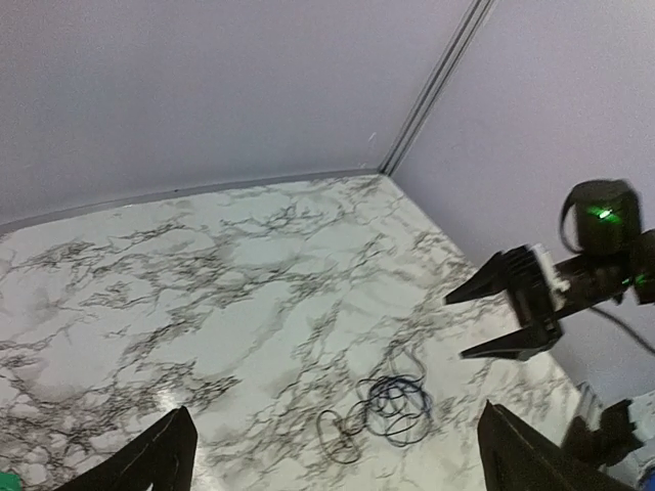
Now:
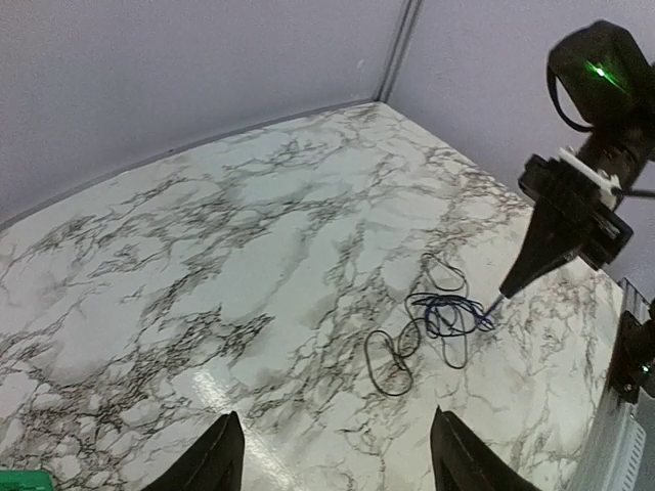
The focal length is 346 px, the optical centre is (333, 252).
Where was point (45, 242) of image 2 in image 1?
[44, 258]
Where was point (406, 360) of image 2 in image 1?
[353, 438]
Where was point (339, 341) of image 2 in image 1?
[294, 412]
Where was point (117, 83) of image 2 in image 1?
[137, 121]
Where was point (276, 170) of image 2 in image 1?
[270, 234]
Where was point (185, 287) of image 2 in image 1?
[166, 336]
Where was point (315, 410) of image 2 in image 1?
[262, 470]
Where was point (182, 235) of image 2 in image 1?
[172, 284]
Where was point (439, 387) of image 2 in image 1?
[376, 468]
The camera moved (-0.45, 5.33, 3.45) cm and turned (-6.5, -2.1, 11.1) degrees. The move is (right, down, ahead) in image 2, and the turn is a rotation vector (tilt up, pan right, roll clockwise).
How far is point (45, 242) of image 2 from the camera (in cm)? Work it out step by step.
In image 1: (44, 258)
Lens distortion: too large to triangulate
Depth by eye ≈ 33.2 cm
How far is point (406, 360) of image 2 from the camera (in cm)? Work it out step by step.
In image 1: (353, 438)
Lens distortion: too large to triangulate
Depth by eye ≈ 34.8 cm
